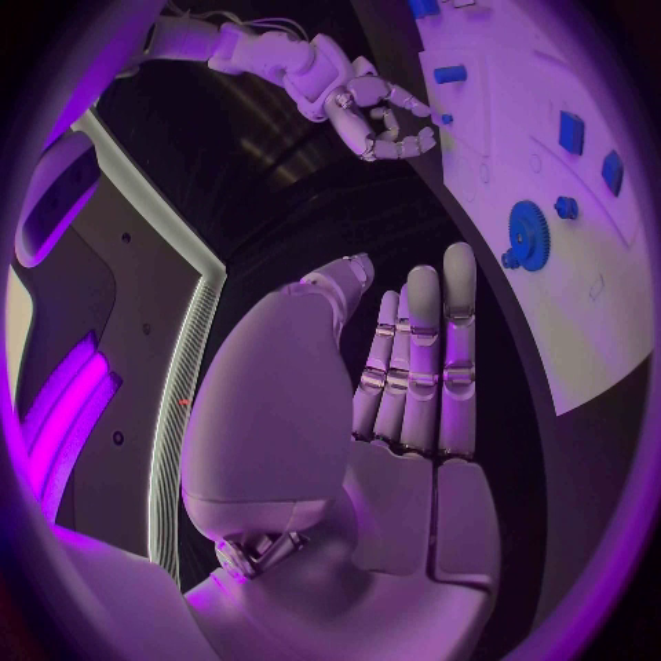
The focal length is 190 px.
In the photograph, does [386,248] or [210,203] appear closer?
[386,248]

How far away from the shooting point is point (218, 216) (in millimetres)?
1475

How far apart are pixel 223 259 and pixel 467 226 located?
2.067m

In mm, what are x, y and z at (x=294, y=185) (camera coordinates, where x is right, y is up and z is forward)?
(-286, 864, 1203)

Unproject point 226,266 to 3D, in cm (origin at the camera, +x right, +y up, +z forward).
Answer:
(-108.0, 53.4, 168.4)

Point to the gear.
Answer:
(525,232)

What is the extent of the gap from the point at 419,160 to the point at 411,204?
0.459m

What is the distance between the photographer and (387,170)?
928 mm

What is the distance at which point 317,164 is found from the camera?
42.81 inches

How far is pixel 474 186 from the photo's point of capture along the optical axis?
0.208 meters

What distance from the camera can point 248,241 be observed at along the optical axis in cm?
154.4

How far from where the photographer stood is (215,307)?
5.182 ft

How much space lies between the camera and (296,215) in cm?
123.6

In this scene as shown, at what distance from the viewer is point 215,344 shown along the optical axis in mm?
1335

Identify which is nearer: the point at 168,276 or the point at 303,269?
the point at 303,269

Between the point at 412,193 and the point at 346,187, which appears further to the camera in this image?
the point at 346,187

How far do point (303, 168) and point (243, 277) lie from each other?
816 millimetres

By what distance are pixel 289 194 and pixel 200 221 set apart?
3.663ft
